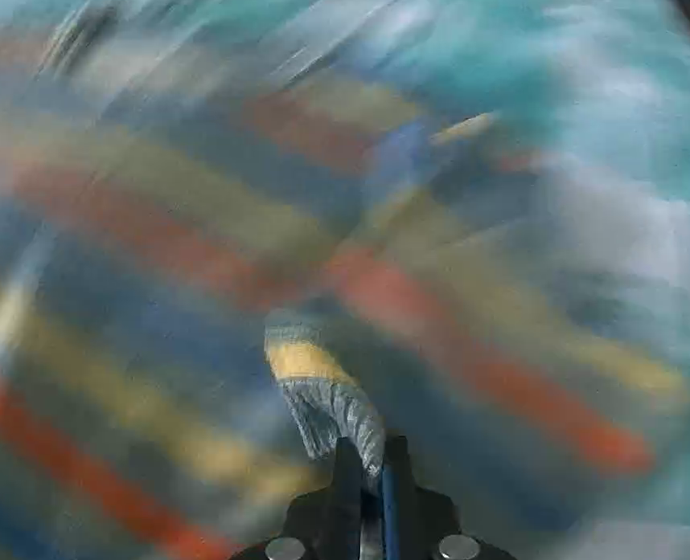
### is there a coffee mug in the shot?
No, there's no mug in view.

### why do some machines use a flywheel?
It stores rotational energy and smooths out changes in speed.

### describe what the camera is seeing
A dark two-jaw gripper is pinching a bit of ribbed grey fabric with a yellow band, with motion-blurred striped cloth in blue, red and yellow behind it and a teal and whitish blur at the top and right.

### Which one is more distant from the lens: pixel <92, 224> or the point at <55, 336>?
pixel <92, 224>

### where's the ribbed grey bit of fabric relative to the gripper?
It's pinched between the tips of the two dark jaws.

